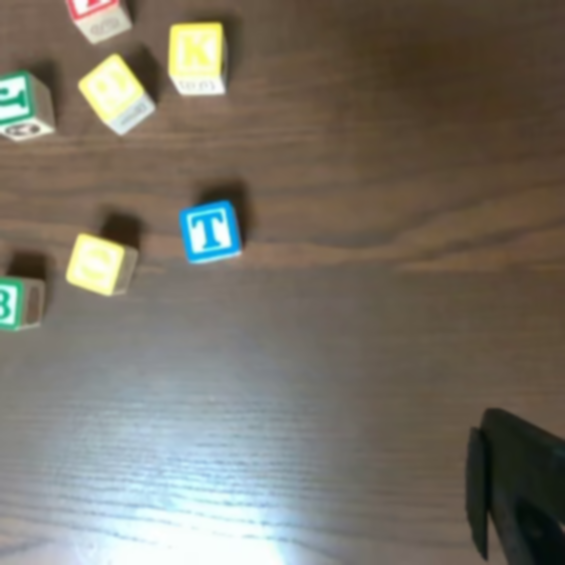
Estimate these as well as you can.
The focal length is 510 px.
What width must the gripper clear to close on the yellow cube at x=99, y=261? Approx. 3.7 cm
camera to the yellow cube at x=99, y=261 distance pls Approx. 29.9 cm
